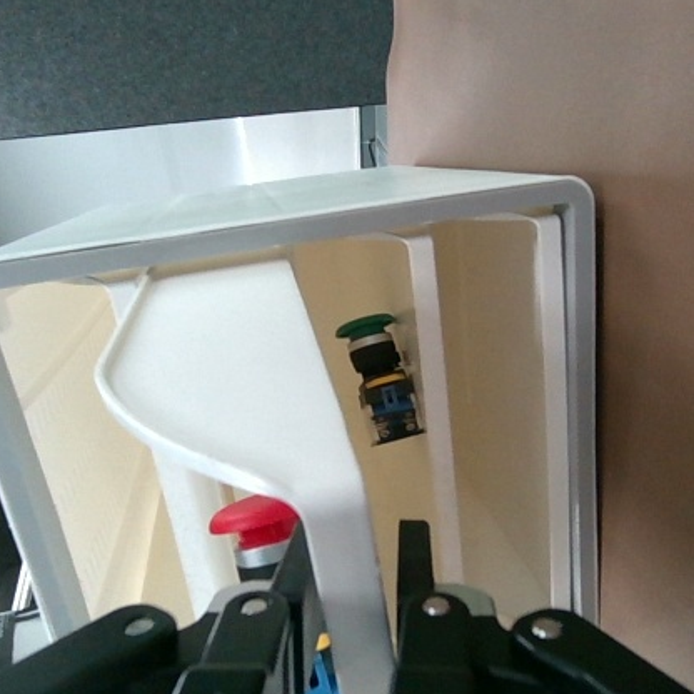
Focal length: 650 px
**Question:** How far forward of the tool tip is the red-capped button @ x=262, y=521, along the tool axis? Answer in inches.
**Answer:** 0.9in

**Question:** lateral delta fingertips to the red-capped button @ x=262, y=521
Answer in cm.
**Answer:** Left: 2.9cm

